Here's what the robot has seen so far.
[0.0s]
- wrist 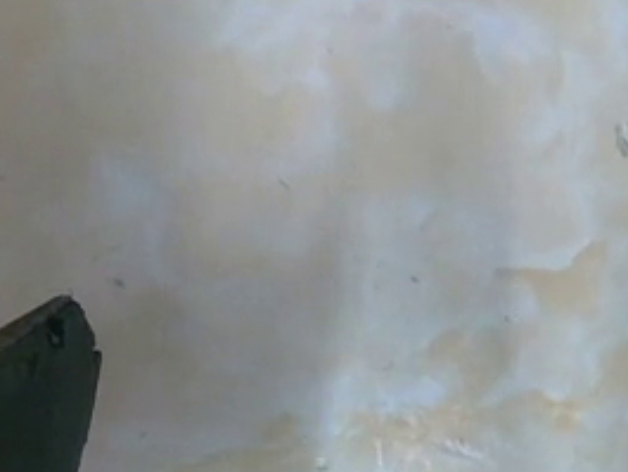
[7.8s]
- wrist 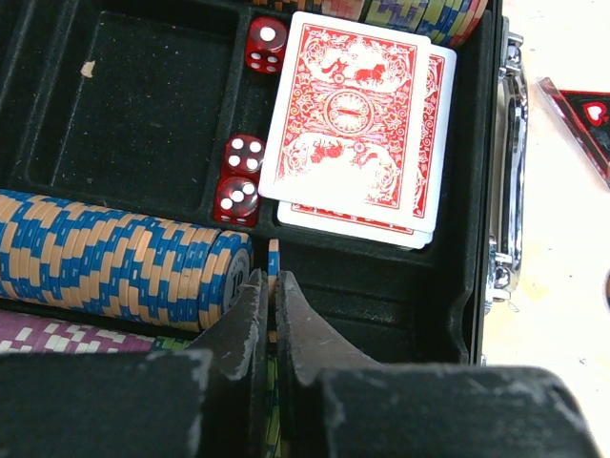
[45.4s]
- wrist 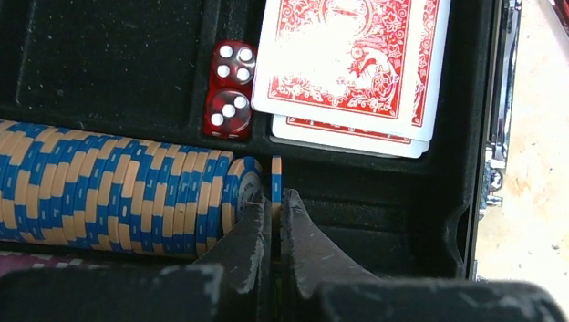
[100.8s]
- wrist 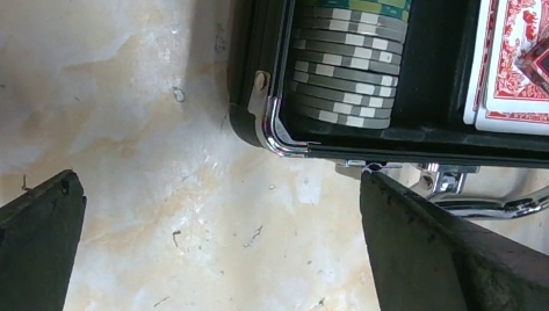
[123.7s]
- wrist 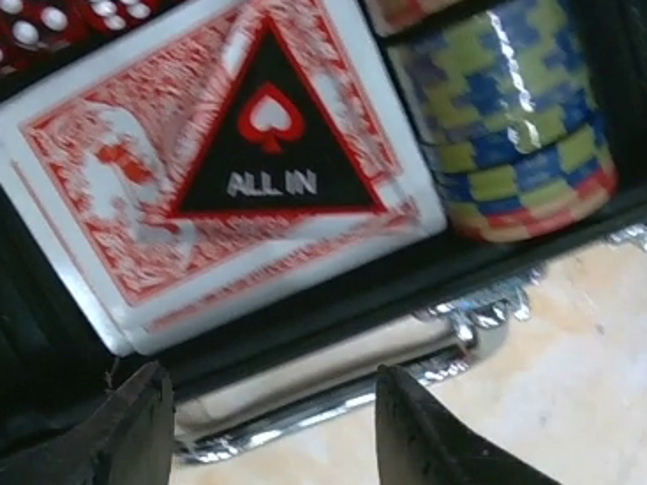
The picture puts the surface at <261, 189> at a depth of 18.3 centimetres.
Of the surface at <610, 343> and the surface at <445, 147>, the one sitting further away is the surface at <610, 343>.
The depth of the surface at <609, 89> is 19.9 centimetres.
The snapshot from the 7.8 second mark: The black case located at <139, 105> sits 18.4 centimetres from the camera.
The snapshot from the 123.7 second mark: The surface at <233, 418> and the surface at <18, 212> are 9.4 centimetres apart.
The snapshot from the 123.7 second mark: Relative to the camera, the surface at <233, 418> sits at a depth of 23.9 centimetres.
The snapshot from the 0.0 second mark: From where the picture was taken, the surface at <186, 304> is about 20.0 centimetres away.
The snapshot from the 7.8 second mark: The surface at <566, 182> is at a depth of 22.7 centimetres.
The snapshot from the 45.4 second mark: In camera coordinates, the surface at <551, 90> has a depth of 20.8 centimetres.
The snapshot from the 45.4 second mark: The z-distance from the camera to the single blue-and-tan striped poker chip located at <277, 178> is 13.8 centimetres.
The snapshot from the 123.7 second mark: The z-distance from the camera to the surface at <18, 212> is 19.1 centimetres.
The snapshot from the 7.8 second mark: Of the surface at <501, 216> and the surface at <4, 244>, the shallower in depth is the surface at <4, 244>.
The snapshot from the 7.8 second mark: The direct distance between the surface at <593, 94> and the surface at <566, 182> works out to 5.4 centimetres.
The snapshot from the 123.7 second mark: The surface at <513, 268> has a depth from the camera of 18.7 centimetres.
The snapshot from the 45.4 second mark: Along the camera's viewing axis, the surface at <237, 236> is 10.0 centimetres out.
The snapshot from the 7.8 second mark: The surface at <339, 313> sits 18.2 centimetres from the camera.
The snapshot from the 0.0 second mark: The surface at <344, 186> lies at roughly 21.1 centimetres from the camera.
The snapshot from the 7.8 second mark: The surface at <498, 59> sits 18.3 centimetres from the camera.
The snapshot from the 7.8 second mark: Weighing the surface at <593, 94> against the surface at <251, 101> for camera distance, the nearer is the surface at <251, 101>.
